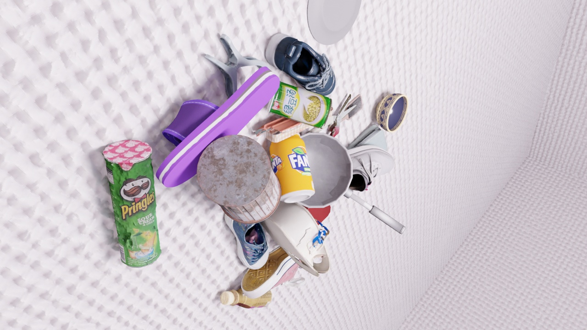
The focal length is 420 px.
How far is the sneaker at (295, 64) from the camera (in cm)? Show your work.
Edge pixels: (267, 43), (335, 84)
True span parallel to the image plane ~ 16.2 cm
Span in the image = sqrt((335 - 267)**2 + (84 - 43)**2) = 79 px
Depth = focal length * true span / span in the image = 420 * 16.2 / 79 = 86.1 cm
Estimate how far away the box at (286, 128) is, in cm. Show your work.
Edge pixels: (253, 132), (313, 126)
True span parallel to the image plane ~ 12.9 cm
Span in the image = sqrt((313 - 253)**2 + (132 - 126)**2) = 60 px
Depth = focal length * true span / span in the image = 420 * 12.9 / 60 = 90.3 cm
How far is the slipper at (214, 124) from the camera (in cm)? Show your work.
Edge pixels: (163, 184), (275, 74)
True span parallel to the image plane ~ 27.3 cm
Span in the image = sqrt((275 - 163)**2 + (184 - 74)**2) = 157 px
Depth = focal length * true span / span in the image = 420 * 27.3 / 157 = 73.0 cm
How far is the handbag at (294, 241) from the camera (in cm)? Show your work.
Edge pixels: (273, 212), (329, 267)
True span parallel to the image plane ~ 18.3 cm
Span in the image = sqrt((329 - 273)**2 + (267 - 212)**2) = 78 px
Depth = focal length * true span / span in the image = 420 * 18.3 / 78 = 98.5 cm
